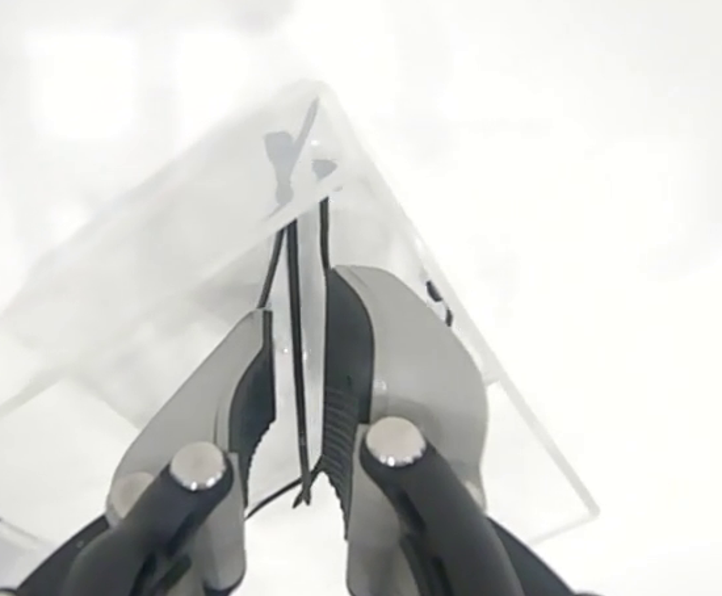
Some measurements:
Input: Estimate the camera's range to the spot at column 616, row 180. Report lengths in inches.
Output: 5.1 inches.
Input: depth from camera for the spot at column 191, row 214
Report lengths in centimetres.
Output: 11.7 centimetres.
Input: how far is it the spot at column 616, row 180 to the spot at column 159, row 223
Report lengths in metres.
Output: 0.096 metres.
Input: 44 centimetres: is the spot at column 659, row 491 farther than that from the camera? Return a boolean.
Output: False
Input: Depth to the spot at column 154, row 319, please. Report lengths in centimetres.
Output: 12.9 centimetres.
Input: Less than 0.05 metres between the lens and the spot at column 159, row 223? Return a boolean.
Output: False
